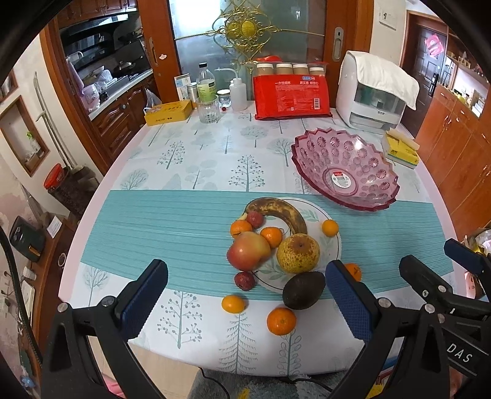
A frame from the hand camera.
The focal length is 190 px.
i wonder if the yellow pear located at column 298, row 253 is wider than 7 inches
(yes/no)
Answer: no
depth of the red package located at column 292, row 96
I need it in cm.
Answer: roughly 54.2 centimetres
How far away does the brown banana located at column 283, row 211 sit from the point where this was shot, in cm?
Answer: roughly 35.9 centimetres
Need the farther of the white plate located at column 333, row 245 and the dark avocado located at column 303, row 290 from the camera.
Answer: the white plate
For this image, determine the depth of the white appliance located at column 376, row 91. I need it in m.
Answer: roughly 0.436 metres
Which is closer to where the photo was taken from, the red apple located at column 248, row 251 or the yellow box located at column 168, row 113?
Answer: the red apple
